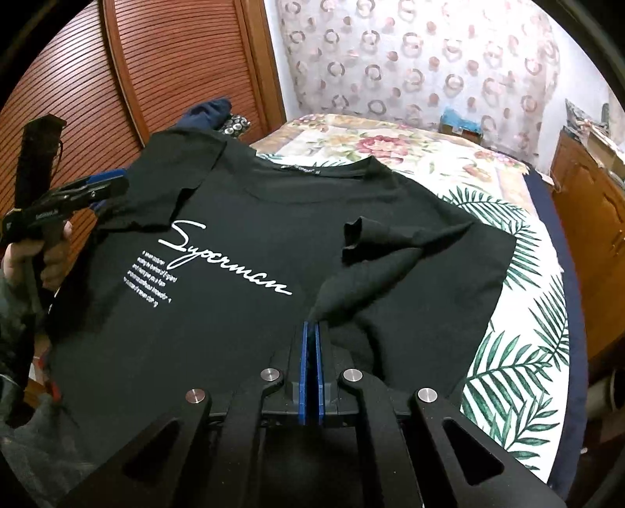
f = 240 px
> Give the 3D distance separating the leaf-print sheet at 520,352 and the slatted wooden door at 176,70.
approximately 43.6in
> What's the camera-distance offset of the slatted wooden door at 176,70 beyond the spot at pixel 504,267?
approximately 18.3in
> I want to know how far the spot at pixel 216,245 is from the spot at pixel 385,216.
approximately 6.5in
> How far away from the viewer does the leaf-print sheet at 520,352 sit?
approximately 4.6in
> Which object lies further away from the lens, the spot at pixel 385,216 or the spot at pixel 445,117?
the spot at pixel 445,117
